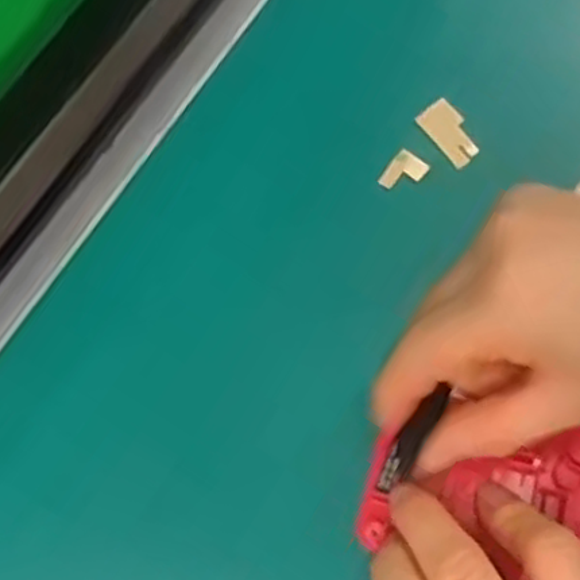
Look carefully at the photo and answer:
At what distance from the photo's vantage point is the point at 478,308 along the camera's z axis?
0.829 ft

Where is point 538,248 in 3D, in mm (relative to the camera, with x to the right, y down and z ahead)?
(71, -12, 248)

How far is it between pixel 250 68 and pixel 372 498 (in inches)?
21.30

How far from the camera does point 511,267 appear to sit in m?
0.25

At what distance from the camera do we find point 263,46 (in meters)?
0.76

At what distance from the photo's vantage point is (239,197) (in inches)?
31.75

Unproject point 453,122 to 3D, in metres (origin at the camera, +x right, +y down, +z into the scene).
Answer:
(0.064, -0.066, 0.342)

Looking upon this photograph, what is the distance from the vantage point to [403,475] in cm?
29.5

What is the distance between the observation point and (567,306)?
9.75 inches

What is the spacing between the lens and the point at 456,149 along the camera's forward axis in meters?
0.34

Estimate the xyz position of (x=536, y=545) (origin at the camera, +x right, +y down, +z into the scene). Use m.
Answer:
(0.072, 0.074, 0.256)

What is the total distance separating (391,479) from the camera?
298mm

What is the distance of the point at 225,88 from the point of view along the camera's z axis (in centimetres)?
77.2
